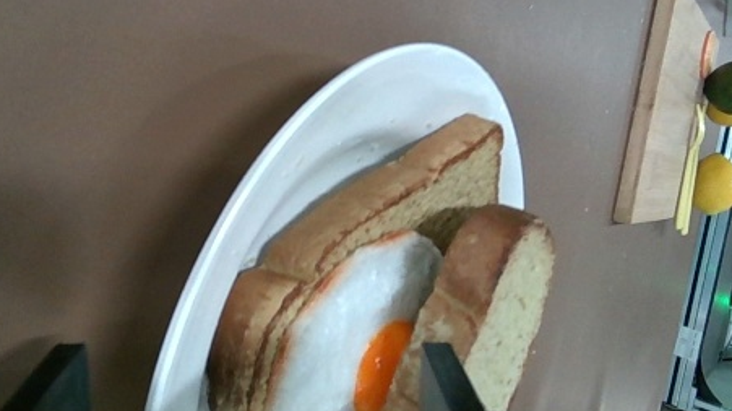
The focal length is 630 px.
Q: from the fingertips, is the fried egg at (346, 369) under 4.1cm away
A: No
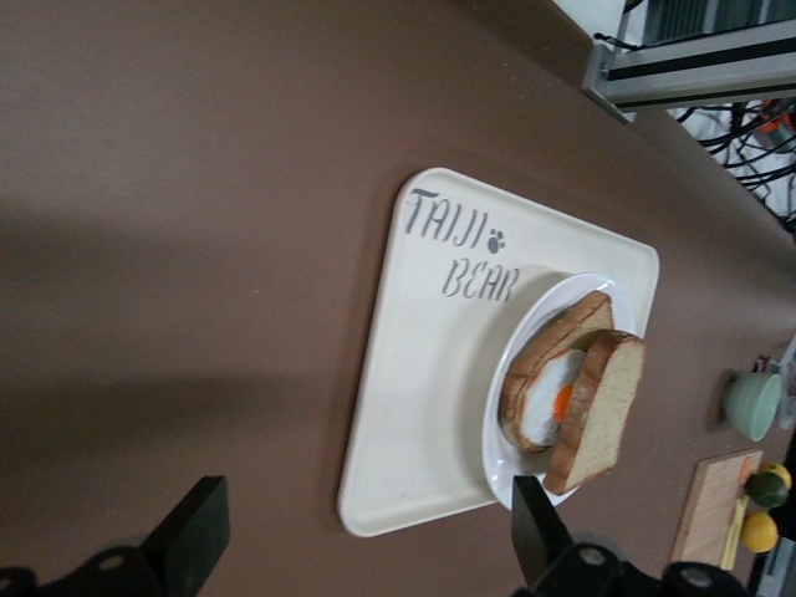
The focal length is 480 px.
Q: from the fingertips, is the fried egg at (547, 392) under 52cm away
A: Yes
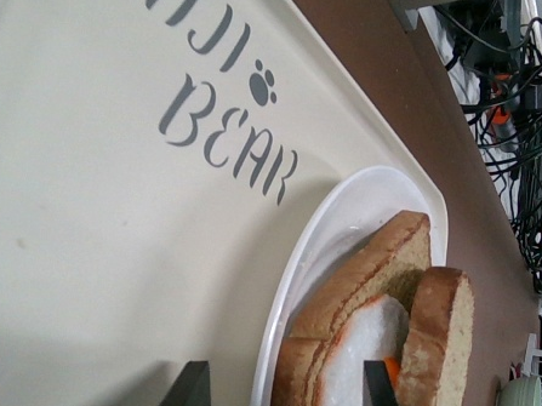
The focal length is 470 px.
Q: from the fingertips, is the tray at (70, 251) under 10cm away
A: Yes
